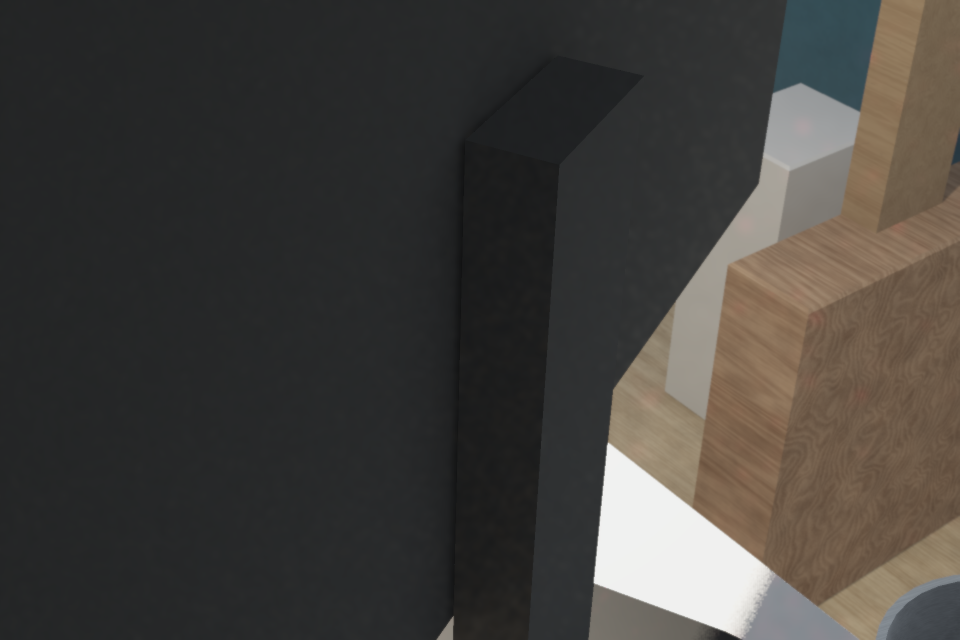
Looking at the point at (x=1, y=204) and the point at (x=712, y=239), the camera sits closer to the point at (x=1, y=204).
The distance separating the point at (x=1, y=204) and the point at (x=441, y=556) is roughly 0.240 meters.
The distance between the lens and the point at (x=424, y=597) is 0.432 meters.
